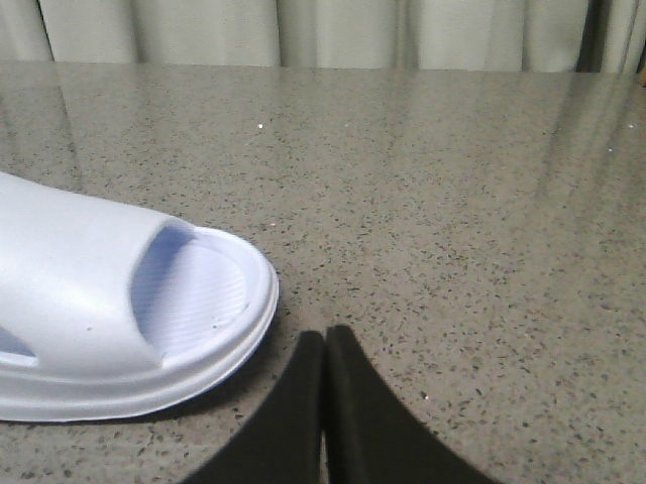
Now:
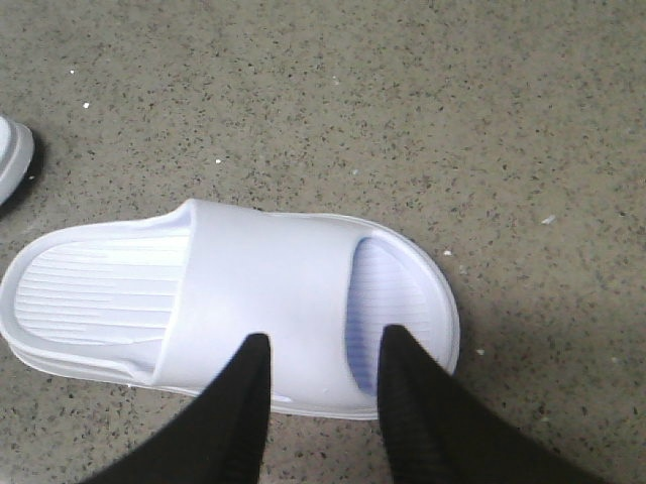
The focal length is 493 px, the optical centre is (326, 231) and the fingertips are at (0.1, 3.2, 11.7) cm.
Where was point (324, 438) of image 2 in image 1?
[76, 451]
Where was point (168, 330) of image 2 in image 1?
out of view
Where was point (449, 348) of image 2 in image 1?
[261, 312]
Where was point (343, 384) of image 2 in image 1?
[118, 322]
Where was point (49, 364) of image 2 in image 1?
out of view
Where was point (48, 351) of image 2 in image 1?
out of view
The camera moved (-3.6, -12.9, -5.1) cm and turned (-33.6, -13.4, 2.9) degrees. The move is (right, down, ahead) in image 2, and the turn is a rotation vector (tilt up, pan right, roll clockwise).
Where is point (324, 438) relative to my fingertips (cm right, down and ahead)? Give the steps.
Match in image 1: (76, 451)
Lens distortion: small
Corrected for the turn = (76, 451) rotated by (33.6, 13.4, -2.9) degrees = (225, 150)
Parallax in y = 150 - 438 = -288 px
Pixels from centre = 150 - 231 = -81 px
Depth = (focal length · move down - pixels from centre · move ahead) / parallax = (493 · (-12.9) - (-81) · (-5.1)) / (-288) = (-6359.7 - 413.1) / (-288) = -6772.8 / (-288) = 23.5 cm
Right of the camera = (x - centre x) · depth / focal length = (324 - 326) · 23.5 / 493 = -0.1 cm
Down from the camera = (y - centre y) · depth / focal length = (438 - 231) · 23.5 / 493 = 9.9 cm
From the fingertips = (right, down, depth) - fingertips = (-0.1, 9.9, 23.5) - (0.1, 3.2, 11.7) = (-0.2, 6.7, 11.8) cm
Between the fingers? no
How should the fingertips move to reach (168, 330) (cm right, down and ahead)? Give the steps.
Match in image 1: out of view, so can't triangulate
Depth ≈ 21.0 cm
Right of the camera = (x - centre x) · depth / focal length = (168 - 326) · 21.0 / 493 = -6.7 cm
Down from the camera = (y - centre y) · depth / focal length = (330 - 231) · 21.0 / 493 = 4.2 cm
From the fingertips = (right, down, depth) - fingertips = (-6.7, 4.2, 21.0) - (0.1, 3.2, 11.7) = (-6.8, 1.0, 9.3) cm
Between the fingers? no
